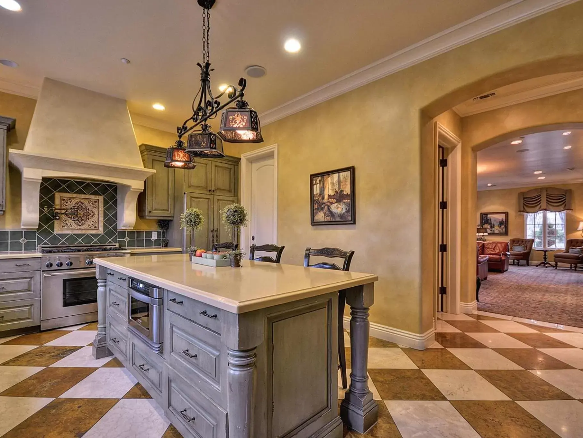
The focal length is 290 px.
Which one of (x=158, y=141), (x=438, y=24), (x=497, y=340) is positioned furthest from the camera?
(x=158, y=141)

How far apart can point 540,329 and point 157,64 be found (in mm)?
5243

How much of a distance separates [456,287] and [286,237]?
2.41 metres

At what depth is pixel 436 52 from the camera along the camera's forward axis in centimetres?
273

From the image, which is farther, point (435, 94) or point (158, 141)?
point (158, 141)

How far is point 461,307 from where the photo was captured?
4.09 m

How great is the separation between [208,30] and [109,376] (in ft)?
9.74

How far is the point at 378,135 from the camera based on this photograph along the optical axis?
126 inches

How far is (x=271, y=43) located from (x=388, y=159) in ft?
5.34

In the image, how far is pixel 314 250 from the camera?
241cm

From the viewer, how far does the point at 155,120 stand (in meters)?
4.79

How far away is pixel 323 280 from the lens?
1.60 metres

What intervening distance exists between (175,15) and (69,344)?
3.24 metres

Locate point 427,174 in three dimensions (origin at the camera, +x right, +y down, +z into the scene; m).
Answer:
(1.38, -0.45, 2.97)

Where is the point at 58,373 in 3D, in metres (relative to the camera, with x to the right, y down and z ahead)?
(-1.87, 1.23, 2.36)

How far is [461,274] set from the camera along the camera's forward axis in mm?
4091

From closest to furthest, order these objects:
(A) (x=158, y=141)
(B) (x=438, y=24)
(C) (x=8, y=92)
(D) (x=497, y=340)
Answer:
(B) (x=438, y=24) < (D) (x=497, y=340) < (C) (x=8, y=92) < (A) (x=158, y=141)

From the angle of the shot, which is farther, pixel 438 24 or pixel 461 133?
pixel 461 133

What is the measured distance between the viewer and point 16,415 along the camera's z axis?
183 cm

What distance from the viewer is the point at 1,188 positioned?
3324 mm

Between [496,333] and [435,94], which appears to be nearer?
[435,94]

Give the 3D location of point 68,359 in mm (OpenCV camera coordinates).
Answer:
(-1984, 1244, 2610)

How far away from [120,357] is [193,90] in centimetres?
310
